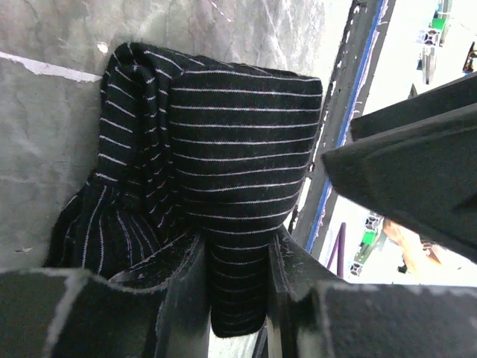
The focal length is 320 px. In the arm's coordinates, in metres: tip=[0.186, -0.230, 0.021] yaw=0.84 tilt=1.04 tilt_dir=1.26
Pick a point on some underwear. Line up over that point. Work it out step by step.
Underwear: at (239, 142)
Spot straight below the gripper: (211, 205)
Error right in the picture ≈ -0.025 m (measured parallel to the ground, though from here the point appears right of the landing spot)
Error up in the picture ≈ 0.052 m
Picture right, in the arm's axes = (cos(yaw), sin(yaw)) = (cos(0.84), sin(0.84)) = (0.667, 0.745)
Picture up, in the arm's axes = (-sin(yaw), cos(yaw)) = (-0.745, 0.667)
Move = error right × picture right + error up × picture up = -0.025 × (0.667, 0.745) + 0.052 × (-0.745, 0.667) = (-0.055, 0.016) m
New position = tip + move = (0.186, -0.230) + (-0.055, 0.016) = (0.131, -0.214) m
Distance to move = √((-0.055)² + 0.016²) = 0.057 m
Lined up before moving (within 0.02 m)? 0.057 ≥ 0.02, so no
